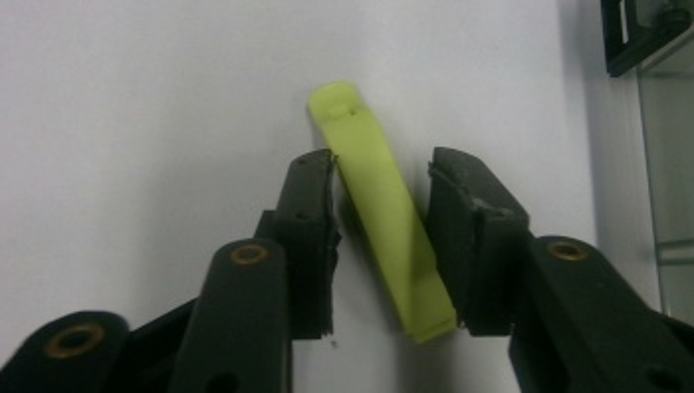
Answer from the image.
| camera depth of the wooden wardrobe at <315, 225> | No wooden wardrobe in view. |
| the yellow-green plastic clip at <381, 223> depth value | 3.9 inches. |
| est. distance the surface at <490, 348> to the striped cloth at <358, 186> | No striped cloth in this image. |
